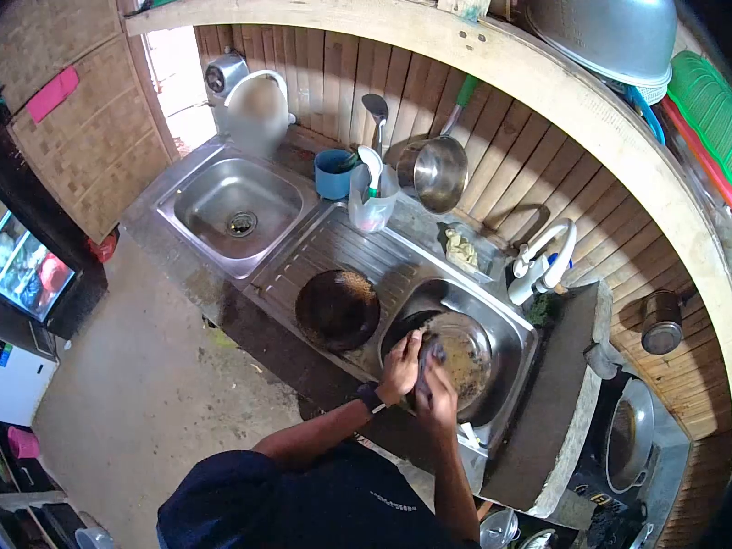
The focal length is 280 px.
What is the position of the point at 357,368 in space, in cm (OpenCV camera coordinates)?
(-1.8, 21.0, 61.0)

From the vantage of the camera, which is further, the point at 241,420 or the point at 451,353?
the point at 241,420

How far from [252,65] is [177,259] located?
0.665 metres

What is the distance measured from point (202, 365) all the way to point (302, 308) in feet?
3.708

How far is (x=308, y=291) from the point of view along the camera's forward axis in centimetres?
63.9

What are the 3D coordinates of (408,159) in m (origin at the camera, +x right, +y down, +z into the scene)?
(0.095, -0.254, 0.583)

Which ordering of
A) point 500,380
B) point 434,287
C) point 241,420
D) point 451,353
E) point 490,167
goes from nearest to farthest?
point 451,353
point 490,167
point 500,380
point 434,287
point 241,420

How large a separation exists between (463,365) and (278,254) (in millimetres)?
520

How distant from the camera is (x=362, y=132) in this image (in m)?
0.722

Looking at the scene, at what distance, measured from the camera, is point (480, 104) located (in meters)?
0.475

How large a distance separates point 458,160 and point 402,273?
322mm

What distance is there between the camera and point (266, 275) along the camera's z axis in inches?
26.78

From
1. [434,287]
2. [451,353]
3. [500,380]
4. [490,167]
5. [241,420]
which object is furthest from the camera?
[241,420]

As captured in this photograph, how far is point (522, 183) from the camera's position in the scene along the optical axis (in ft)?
1.850

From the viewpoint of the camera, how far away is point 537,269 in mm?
625

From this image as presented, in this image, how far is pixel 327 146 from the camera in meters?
0.828

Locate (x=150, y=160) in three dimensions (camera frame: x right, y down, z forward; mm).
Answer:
(-1488, -824, 1425)

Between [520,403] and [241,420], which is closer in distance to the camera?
[520,403]

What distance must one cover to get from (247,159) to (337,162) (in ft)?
1.344

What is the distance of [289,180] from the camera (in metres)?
0.835

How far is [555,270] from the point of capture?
41.9cm

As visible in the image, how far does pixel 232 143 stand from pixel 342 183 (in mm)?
549

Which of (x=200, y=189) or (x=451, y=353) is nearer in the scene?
(x=451, y=353)
